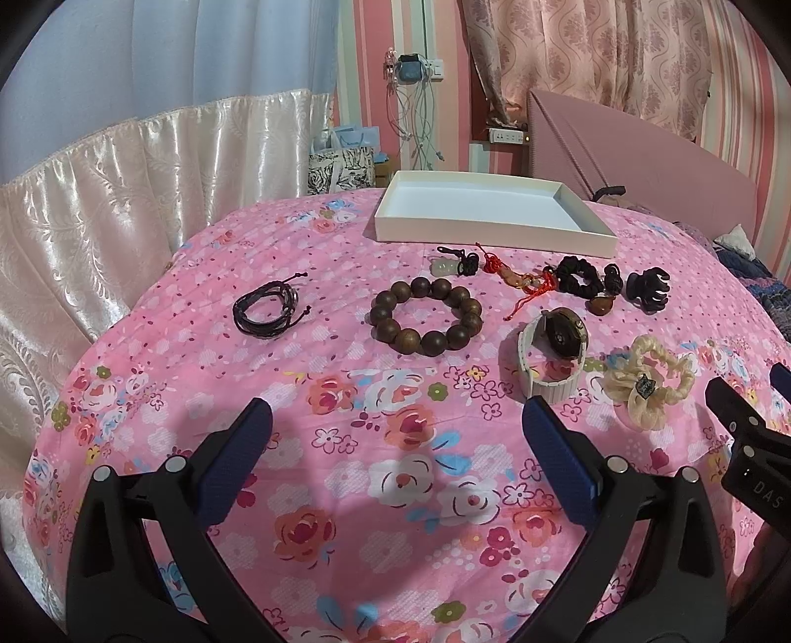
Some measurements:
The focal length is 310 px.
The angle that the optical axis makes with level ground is 41 degrees.
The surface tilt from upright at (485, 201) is 88 degrees.
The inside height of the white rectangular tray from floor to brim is 0.03 meters.
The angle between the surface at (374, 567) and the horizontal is 0 degrees.
